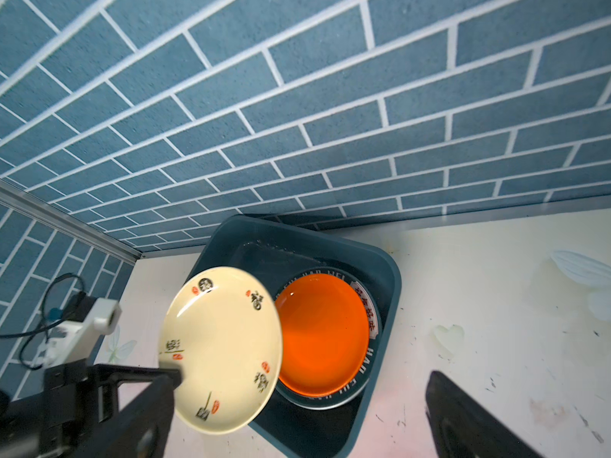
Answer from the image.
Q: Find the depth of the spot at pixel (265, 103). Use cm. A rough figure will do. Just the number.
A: 29
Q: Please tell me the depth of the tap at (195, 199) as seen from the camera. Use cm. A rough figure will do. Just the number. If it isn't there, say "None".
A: None
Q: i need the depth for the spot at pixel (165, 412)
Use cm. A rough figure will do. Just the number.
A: 9
